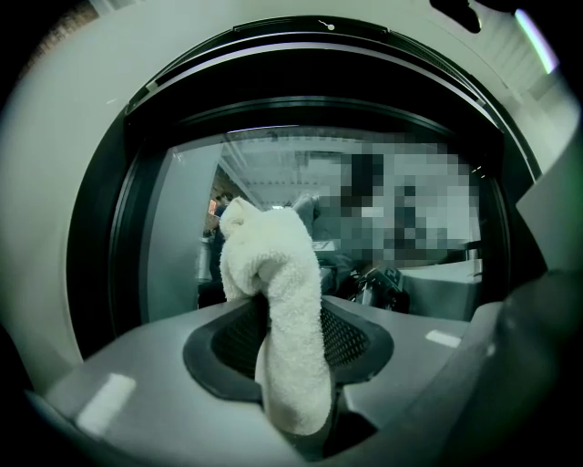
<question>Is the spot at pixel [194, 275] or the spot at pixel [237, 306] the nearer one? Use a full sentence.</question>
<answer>Between the spot at pixel [237, 306] and the spot at pixel [194, 275], the nearer to the camera turns out to be the spot at pixel [237, 306].</answer>
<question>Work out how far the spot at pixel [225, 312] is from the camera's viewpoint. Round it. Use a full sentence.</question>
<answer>In camera coordinates, the spot at pixel [225, 312] has a depth of 7 cm.</answer>
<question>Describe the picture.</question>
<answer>A fisheye view shows a white fluffy cloth at a black gripper, with a black-framed opening behind it and a partly pixelated indoor background.</answer>
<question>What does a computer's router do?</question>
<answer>Directs data between networks</answer>
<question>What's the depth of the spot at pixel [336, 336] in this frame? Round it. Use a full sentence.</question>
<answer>Measured from the camera, the spot at pixel [336, 336] is 7 cm away.</answer>
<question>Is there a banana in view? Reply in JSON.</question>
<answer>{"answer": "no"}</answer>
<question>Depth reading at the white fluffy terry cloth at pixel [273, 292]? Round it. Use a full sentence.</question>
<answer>The depth of the white fluffy terry cloth at pixel [273, 292] is 9 cm.</answer>
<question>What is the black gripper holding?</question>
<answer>A white fluffy cloth is held in the black gripper.</answer>
